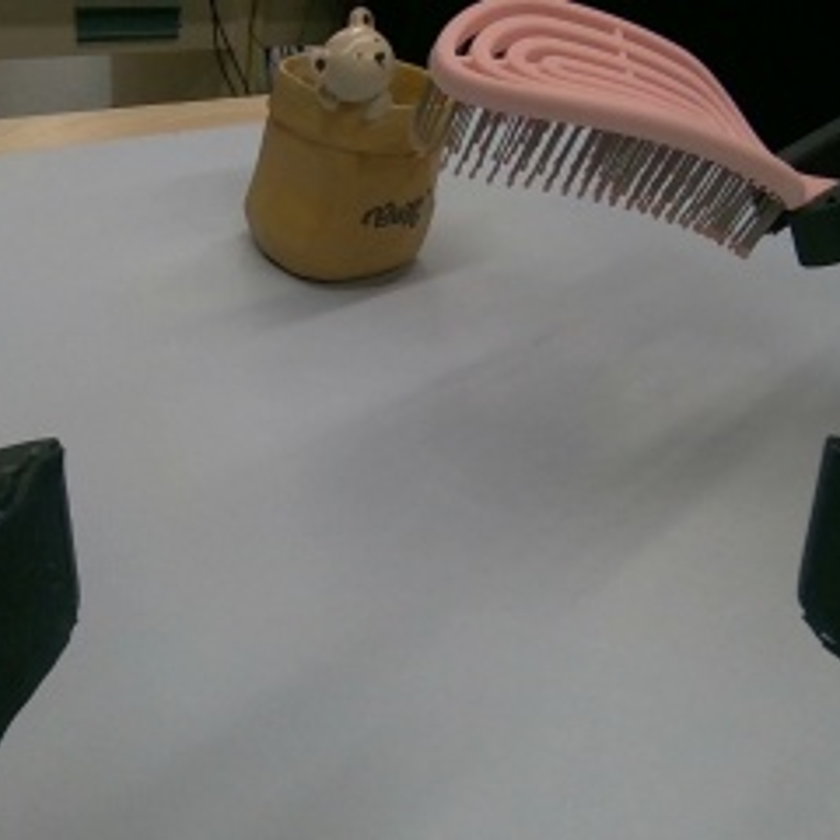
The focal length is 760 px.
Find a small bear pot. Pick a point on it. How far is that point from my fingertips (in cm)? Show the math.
Where the fingertips would meet: at (422, 470), depth ≈ 11.4 cm
Small bear pot: at (337, 201), depth ≈ 30.7 cm
Ahead = object depth − fingertip depth = 30.7 − 11.4 = 19.3 cm
Right of the fingertips ≈ -1.8 cm
Down from the fingertips ≈ -9.6 cm
Straight-line distance = √(ahead² + right² + down²) = √(19.3² + (-1.8)² + (-9.6)²) = 21.6 cm
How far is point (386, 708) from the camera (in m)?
0.184
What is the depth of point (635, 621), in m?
0.219
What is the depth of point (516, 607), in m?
0.215
